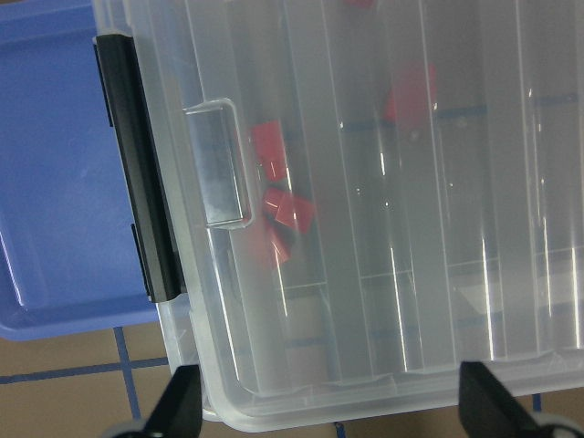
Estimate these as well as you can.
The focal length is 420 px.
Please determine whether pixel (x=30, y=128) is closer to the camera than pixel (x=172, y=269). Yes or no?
no
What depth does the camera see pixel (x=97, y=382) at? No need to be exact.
19 inches
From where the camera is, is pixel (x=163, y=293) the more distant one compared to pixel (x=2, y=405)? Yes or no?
no
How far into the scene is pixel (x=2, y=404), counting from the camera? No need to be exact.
20 inches
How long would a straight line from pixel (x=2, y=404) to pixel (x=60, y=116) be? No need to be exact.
14 inches
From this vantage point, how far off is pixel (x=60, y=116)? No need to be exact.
17 inches
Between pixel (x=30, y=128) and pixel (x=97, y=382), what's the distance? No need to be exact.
12 inches
